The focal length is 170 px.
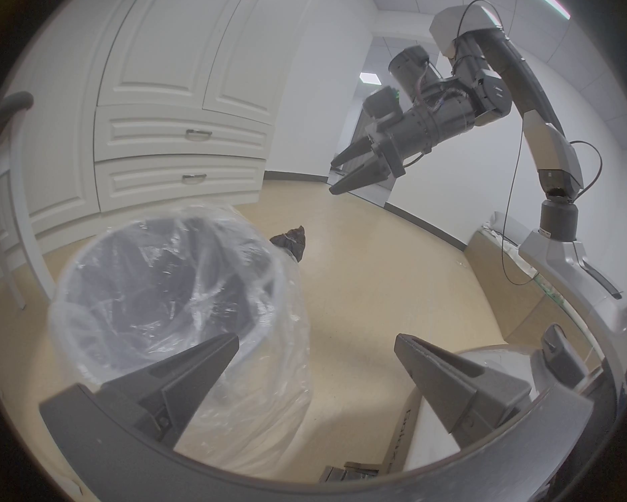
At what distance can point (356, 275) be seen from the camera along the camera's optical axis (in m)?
0.64

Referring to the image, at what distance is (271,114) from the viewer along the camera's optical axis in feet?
2.40

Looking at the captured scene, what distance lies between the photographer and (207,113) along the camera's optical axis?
0.50 m

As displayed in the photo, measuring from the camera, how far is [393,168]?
178mm

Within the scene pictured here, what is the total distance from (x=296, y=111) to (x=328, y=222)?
127.7cm

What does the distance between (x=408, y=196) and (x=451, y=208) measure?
20.75 inches

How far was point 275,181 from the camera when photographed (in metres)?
1.69

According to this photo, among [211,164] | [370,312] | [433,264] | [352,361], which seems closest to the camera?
[352,361]

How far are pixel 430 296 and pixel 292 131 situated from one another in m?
1.81

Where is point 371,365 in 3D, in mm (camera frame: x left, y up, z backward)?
(-135, -265, -344)

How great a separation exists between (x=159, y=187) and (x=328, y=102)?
201.2cm

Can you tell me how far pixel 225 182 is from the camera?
2.497 ft

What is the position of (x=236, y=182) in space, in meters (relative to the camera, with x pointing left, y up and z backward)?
(0.397, 0.351, -0.808)

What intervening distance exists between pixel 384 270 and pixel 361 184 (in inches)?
24.73

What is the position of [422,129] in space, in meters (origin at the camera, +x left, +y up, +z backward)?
(-0.129, 0.144, -0.157)

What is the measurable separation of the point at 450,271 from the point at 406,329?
81.8cm

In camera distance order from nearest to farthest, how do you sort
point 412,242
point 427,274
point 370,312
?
point 370,312, point 427,274, point 412,242

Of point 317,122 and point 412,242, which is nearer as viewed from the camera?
point 412,242

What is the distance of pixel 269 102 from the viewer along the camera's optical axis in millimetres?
684

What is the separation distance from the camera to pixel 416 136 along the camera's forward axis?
16.4 centimetres

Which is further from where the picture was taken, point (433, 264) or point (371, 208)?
point (371, 208)

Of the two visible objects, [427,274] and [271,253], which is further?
[427,274]

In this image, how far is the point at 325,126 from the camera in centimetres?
183.6
